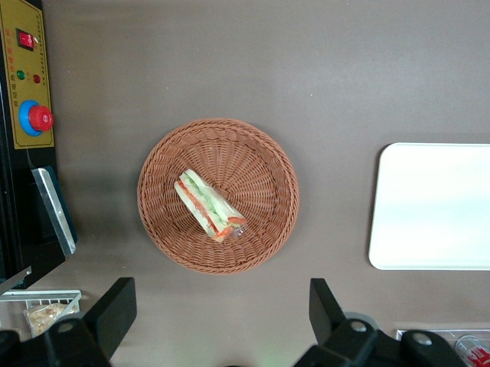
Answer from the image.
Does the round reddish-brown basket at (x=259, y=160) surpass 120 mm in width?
yes

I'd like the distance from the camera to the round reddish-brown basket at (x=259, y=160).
about 56.5 cm

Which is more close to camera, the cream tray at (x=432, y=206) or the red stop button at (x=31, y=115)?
the red stop button

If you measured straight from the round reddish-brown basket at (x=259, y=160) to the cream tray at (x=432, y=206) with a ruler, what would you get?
about 36.5 cm

